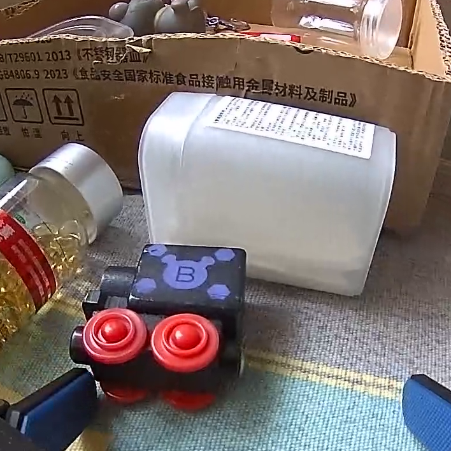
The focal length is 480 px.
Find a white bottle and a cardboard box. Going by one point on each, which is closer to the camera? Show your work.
White bottle: pixel (290, 185), depth ≈ 14.8 cm
Cardboard box: pixel (20, 96), depth ≈ 19.7 cm
Compare the depths: 14.8 < 19.7
Closer to the camera: white bottle
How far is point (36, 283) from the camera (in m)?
0.155
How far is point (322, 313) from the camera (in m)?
0.177
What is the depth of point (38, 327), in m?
0.169
